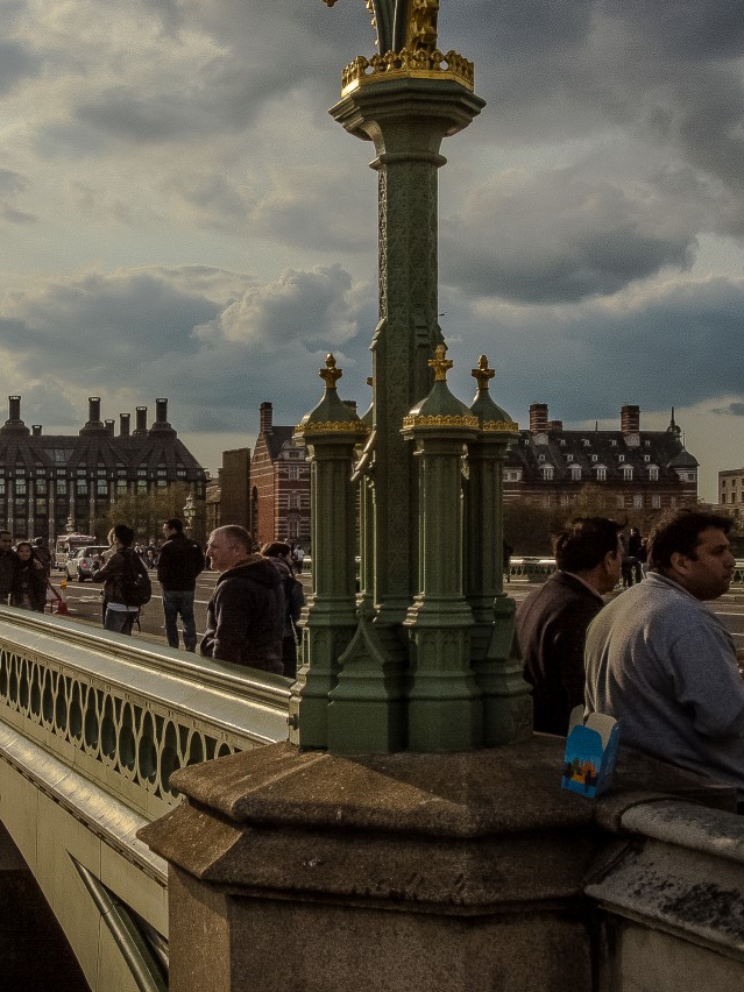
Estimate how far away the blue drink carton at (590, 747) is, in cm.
361.3
